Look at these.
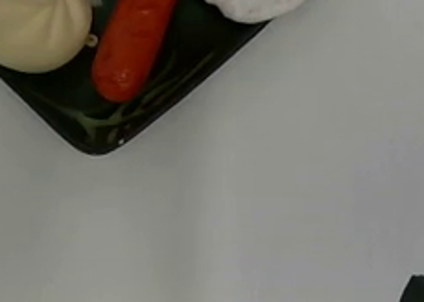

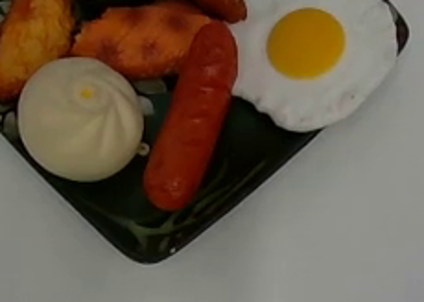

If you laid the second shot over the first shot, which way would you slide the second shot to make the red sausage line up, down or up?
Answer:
up
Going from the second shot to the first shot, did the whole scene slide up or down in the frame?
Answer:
up
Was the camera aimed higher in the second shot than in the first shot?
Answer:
yes
